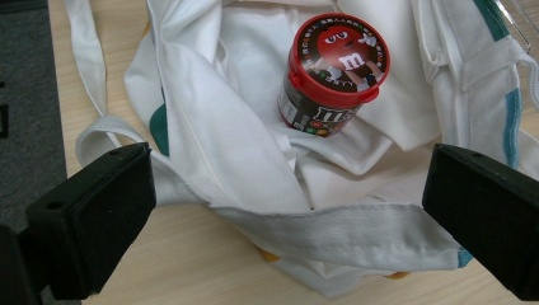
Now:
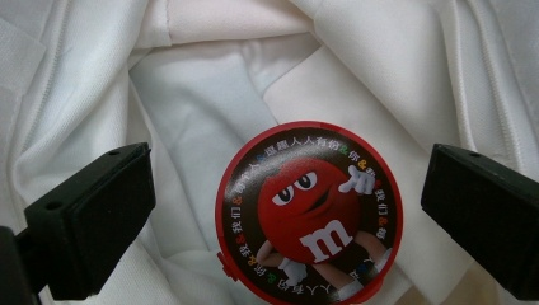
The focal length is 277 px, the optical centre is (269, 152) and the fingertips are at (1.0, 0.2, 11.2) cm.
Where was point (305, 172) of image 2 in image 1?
[341, 31]
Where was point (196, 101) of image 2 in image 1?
[253, 36]
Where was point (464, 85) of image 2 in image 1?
[421, 13]
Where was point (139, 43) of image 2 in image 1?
out of view
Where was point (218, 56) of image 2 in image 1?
[270, 15]
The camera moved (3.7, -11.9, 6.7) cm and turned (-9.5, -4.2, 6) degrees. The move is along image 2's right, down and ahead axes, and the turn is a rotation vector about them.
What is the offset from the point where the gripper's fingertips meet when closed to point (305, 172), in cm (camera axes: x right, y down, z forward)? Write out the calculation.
Match in image 1: (341, 31)
Lens distortion: small
Without the rotation = (341, 31) rotated by (9.5, 4.2, -6) degrees = (354, -41)
Disparity in y = -41 - 172 = -213 px
Pixels from centre = -41 - 152 = -193 px
Depth = (focal length * move down - pixels from centre * move ahead) / disparity = (277 * (-11.9) - (-193) * 6.7) / (-213) = (-3296.3 - (-1293.1)) / (-213) = -2003.2 / (-213) = 9.4 cm
Right of the camera = (x - centre x) * depth / focal length = (305 - 269) * 9.4 / 277 = 1.2 cm
Down from the camera = (y - centre y) * depth / focal length = (172 - 152) * 9.4 / 277 = 0.7 cm
Offset = (right, down, depth) - fingertips = (1.2, 0.7, 9.4) - (1.0, 0.2, 11.2) = (0.2, 0.5, -1.8) cm
Would closing now pinch that exact spot? yes
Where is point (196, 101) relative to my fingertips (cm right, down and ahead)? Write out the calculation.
Match in image 1: (253, 36)
Lens distortion: small
Without the rotation = (253, 36) rotated by (9.5, 4.2, -6) degrees = (257, -20)
Disparity in y = -20 - 101 = -121 px
Pixels from centre = -20 - 152 = -172 px
Depth = (focal length * move down - pixels from centre * move ahead) / disparity = (277 * (-11.9) - (-172) * 6.7) / (-121) = (-3296.3 - (-1152.4)) / (-121) = -2143.9 / (-121) = 17.7 cm
Right of the camera = (x - centre x) * depth / focal length = (196 - 269) * 17.7 / 277 = -4.7 cm
Down from the camera = (y - centre y) * depth / focal length = (101 - 152) * 17.7 / 277 = -3.3 cm
Offset = (right, down, depth) - fingertips = (-4.7, -3.3, 17.7) - (1.0, 0.2, 11.2) = (-5.7, -3.5, 6.5) cm
Would closing now pinch that exact spot? no
